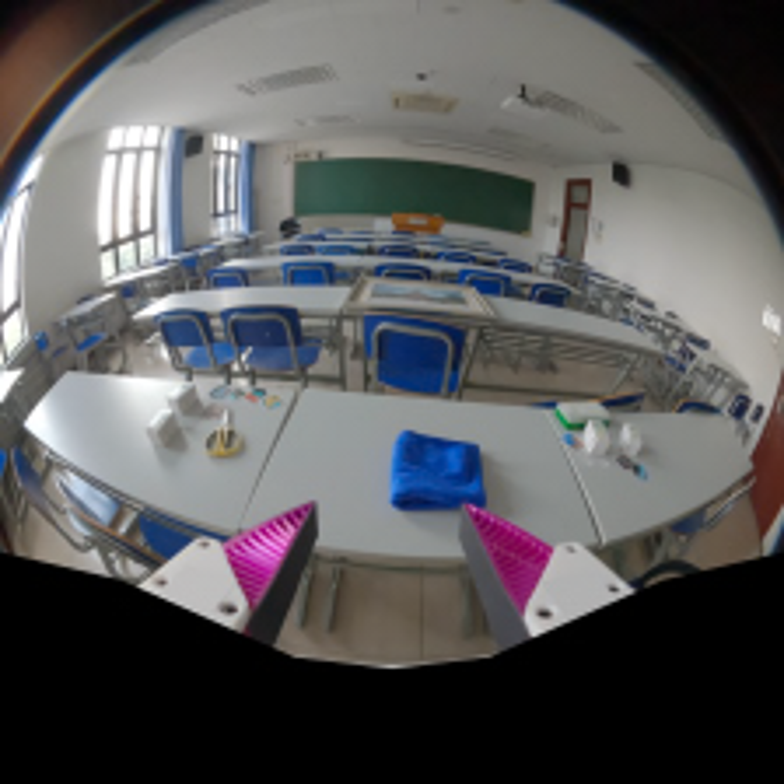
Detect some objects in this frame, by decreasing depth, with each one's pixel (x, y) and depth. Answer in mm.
- green chalkboard: [463, 194], 5546 mm
- orange wooden podium: [404, 222], 5188 mm
- brown door: [579, 190], 4355 mm
- blue chair: [299, 274], 2030 mm
- blue chair: [495, 285], 2002 mm
- blue chair: [551, 295], 1950 mm
- blue chair: [222, 278], 1905 mm
- blue chair: [411, 271], 1900 mm
- blue chair: [267, 341], 1267 mm
- blue chair: [187, 334], 1226 mm
- blue chair: [418, 355], 1159 mm
- blue folded towel: [428, 474], 491 mm

